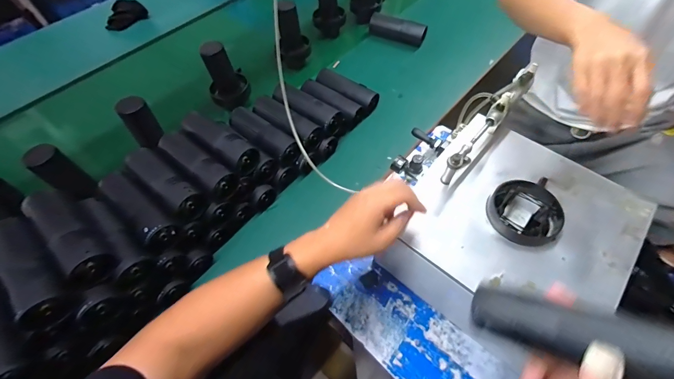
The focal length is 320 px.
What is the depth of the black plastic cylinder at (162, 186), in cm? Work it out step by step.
Edges: (129, 154), (200, 214)
True span ≈ 15.7 cm
Span in the image = √((200 − 129)² + (214 − 154)²) = 93 px
Distance from the camera = focal length × true span / span in the image = 320 × 15.7 / 93 = 54.0 cm
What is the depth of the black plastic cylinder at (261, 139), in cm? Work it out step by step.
Edges: (232, 110), (296, 159)
True span ≈ 16.5 cm
Span in the image = √((296 − 232)² + (159 − 110)²) = 81 px
Distance from the camera = focal length × true span / span in the image = 320 × 16.5 / 81 = 65.2 cm
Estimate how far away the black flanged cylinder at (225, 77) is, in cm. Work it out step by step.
Edges: (213, 40), (231, 110)
True span ≈ 17.1 cm
Span in the image = √((231 − 213)² + (110 − 40)²) = 72 px
Distance from the camera = focal length × true span / span in the image = 320 × 17.1 / 72 = 76.0 cm
